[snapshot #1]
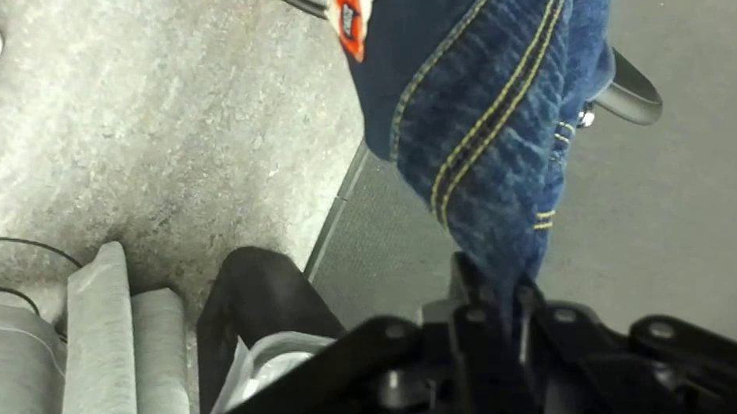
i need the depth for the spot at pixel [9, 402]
Approximately 96 centimetres.

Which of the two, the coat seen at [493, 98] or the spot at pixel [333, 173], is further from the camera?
The spot at pixel [333, 173].

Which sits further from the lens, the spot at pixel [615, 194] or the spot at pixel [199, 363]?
The spot at pixel [615, 194].

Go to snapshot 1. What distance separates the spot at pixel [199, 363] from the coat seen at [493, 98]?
Approximately 140 centimetres.

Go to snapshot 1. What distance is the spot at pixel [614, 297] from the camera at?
Approximately 207 centimetres.

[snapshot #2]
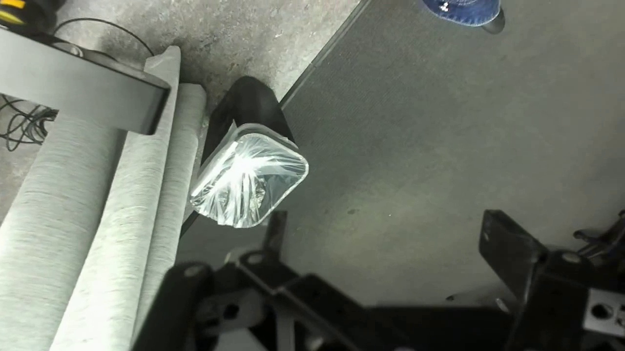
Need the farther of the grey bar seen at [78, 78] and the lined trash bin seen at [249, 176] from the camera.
The lined trash bin.

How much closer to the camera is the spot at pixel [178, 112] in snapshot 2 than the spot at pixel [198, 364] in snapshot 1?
24 centimetres.

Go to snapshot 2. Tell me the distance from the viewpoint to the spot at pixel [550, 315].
Approximately 8 centimetres.

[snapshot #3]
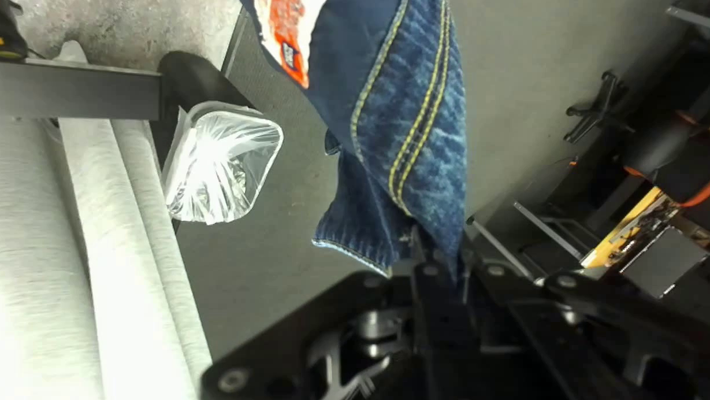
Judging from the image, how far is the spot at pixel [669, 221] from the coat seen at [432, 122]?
Approximately 370 centimetres.

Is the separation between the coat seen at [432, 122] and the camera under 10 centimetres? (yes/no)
No.

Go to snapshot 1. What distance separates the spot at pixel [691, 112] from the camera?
Approximately 185 centimetres.

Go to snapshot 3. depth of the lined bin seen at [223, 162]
Approximately 138 centimetres.

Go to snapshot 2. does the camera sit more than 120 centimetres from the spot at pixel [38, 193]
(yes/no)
No.

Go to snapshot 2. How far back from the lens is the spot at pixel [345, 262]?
Approximately 252 centimetres.

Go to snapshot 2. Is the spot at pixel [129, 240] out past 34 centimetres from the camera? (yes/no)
Yes.

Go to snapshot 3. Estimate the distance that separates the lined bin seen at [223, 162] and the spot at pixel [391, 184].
Approximately 131 centimetres.

